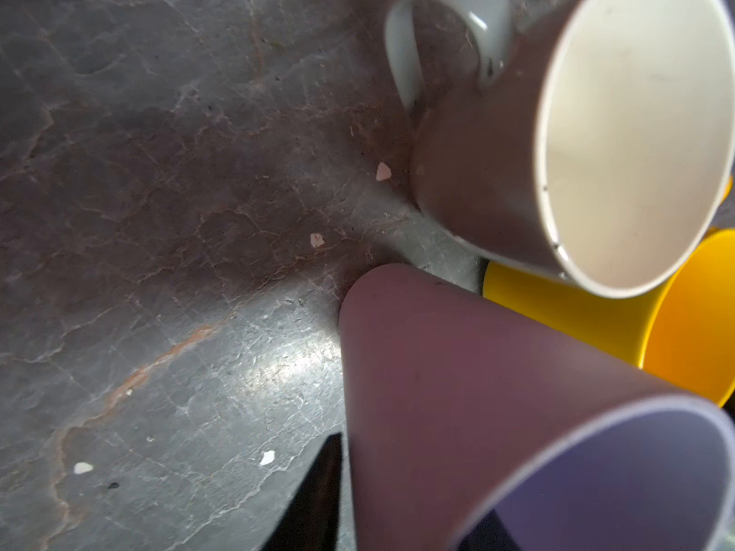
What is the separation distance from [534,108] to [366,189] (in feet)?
0.34

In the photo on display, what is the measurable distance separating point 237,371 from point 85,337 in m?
0.06

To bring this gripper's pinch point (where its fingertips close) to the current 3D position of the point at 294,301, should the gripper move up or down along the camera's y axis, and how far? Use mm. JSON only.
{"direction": "up", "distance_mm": 38}

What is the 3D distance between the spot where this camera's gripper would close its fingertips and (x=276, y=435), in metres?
0.10

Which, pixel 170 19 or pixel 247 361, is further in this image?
pixel 247 361

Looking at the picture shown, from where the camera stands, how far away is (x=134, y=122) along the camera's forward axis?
13.1cm

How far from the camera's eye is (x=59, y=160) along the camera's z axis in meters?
0.13

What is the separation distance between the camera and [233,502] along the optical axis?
17.6cm

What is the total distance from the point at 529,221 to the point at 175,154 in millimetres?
141

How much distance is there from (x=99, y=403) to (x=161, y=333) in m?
0.04

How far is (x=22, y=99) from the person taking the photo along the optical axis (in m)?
0.12

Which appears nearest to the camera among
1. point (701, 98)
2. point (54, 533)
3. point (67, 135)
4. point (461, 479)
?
point (461, 479)

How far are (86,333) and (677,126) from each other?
0.24 meters

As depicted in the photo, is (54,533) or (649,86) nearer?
(649,86)

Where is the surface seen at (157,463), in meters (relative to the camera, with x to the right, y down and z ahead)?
(-0.103, 0.086, 0.161)

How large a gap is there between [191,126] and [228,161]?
18 mm

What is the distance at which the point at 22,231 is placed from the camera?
12.9cm

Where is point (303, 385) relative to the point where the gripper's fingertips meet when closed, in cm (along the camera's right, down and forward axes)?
(-4.1, 0.6, 8.0)

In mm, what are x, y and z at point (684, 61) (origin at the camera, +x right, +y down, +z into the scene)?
(97, -61, 87)

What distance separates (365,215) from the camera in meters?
0.17

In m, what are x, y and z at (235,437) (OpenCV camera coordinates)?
(-0.069, 0.080, 0.170)

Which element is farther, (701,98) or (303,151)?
(303,151)

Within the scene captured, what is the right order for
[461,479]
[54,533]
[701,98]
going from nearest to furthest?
[461,479]
[701,98]
[54,533]

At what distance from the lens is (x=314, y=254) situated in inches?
6.39

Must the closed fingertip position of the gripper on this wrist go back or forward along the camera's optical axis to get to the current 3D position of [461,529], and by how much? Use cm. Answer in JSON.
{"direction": "back", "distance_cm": 4.7}

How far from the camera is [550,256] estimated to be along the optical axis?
0.08 metres

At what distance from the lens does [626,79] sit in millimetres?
99
